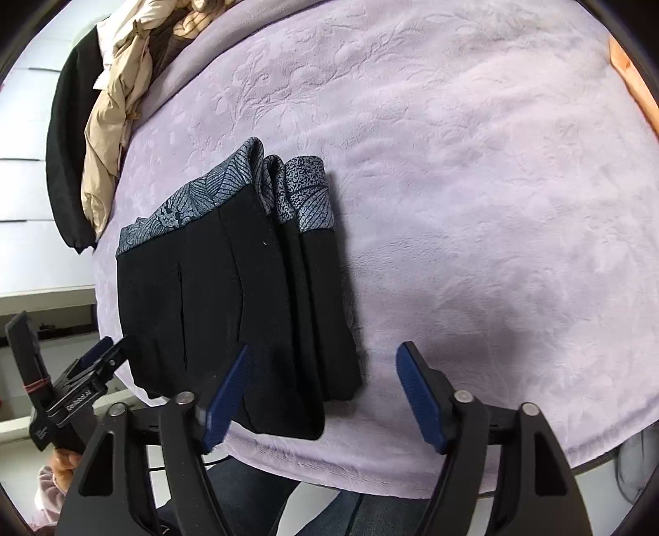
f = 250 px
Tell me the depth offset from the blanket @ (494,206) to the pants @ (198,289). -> 2.2 inches
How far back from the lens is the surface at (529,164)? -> 4.2 inches
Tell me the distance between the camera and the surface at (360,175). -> 6.5 inches
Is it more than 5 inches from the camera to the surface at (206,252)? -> yes
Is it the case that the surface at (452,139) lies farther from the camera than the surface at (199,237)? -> no
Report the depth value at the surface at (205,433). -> 2.4 inches
